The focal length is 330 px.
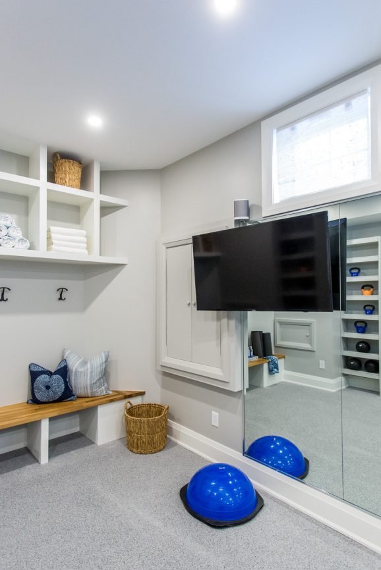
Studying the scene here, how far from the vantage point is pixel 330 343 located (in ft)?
6.83

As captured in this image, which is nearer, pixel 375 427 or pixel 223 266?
pixel 375 427

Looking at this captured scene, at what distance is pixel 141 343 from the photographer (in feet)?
11.0

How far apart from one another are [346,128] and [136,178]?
6.78 feet

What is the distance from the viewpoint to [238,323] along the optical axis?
259 centimetres

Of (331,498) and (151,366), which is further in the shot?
(151,366)

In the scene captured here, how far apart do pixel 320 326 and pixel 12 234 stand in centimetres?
243

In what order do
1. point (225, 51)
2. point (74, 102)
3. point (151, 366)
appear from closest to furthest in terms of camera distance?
point (225, 51), point (74, 102), point (151, 366)

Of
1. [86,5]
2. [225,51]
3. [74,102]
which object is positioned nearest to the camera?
[86,5]

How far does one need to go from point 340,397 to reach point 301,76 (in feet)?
6.45

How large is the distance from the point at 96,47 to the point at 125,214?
5.68ft

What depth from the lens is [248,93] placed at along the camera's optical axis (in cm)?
222

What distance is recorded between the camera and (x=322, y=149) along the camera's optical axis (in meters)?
2.21

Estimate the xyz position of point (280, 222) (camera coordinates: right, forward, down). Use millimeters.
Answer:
(544, 2037, -380)

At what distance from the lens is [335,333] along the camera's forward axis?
2053mm

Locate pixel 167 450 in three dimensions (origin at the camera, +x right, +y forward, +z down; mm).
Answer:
(-210, 2956, 1484)

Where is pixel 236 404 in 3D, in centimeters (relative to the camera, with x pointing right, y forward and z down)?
(37, 265, 95)

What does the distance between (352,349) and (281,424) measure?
0.80 meters

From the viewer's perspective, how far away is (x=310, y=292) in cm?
192

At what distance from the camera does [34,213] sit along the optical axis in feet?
9.72

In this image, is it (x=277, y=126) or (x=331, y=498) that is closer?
(x=331, y=498)

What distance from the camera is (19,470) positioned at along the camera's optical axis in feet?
8.64

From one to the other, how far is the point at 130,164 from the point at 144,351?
1.86m
